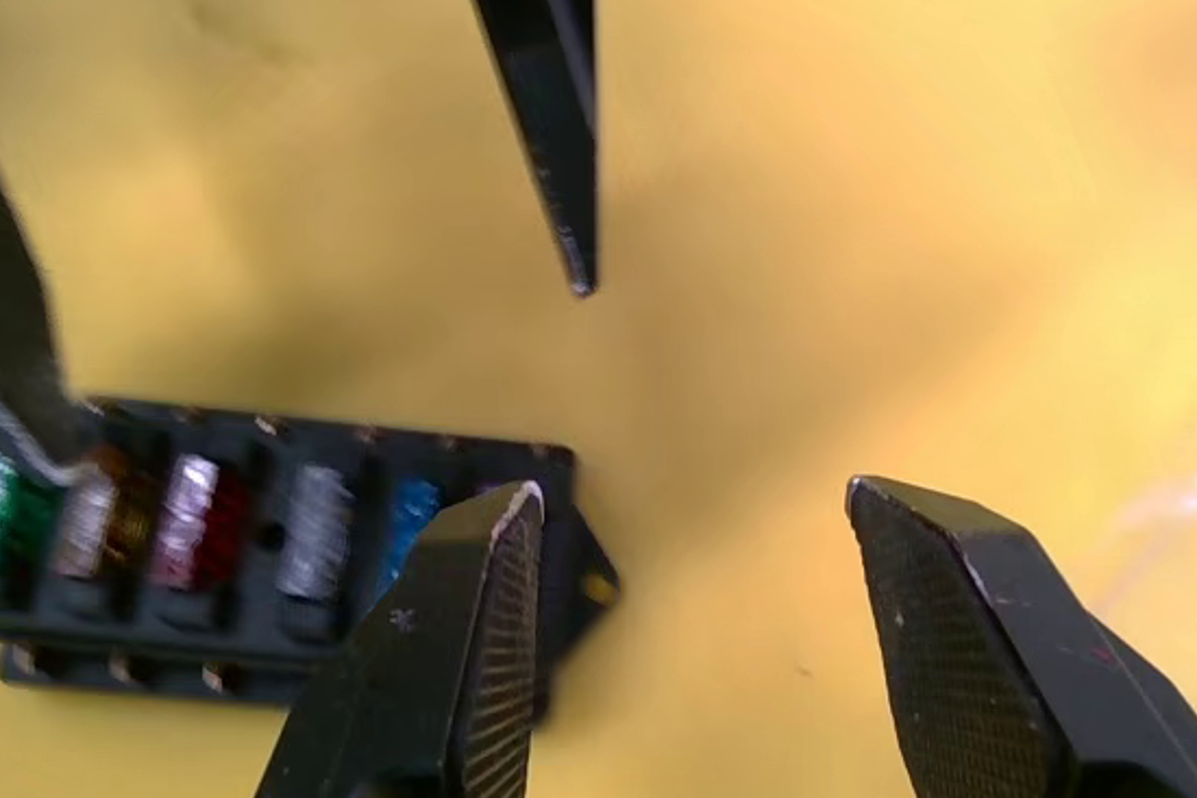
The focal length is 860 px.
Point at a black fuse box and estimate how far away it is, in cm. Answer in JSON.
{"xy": [236, 640], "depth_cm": 13.8}
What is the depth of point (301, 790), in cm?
5.7
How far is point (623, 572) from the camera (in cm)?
16.2
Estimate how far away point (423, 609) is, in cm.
7.0
